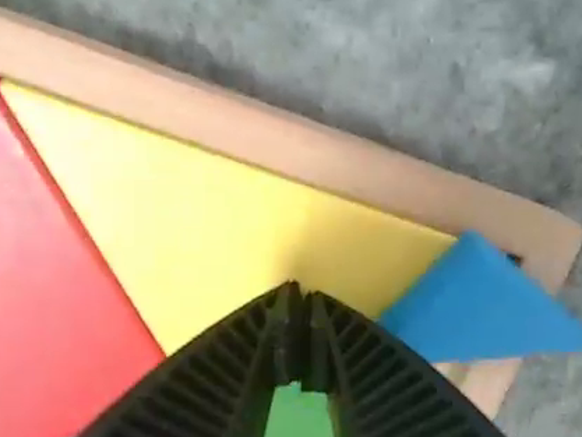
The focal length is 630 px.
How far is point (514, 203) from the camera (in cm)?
12.1
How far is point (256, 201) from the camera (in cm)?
11.8
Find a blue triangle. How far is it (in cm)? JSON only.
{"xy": [483, 305], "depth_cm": 11.6}
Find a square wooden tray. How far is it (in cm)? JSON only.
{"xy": [239, 119], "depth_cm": 11.4}
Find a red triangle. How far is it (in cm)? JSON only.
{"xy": [21, 320], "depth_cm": 12.4}
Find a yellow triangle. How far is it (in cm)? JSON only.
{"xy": [210, 219], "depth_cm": 11.9}
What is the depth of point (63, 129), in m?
0.113
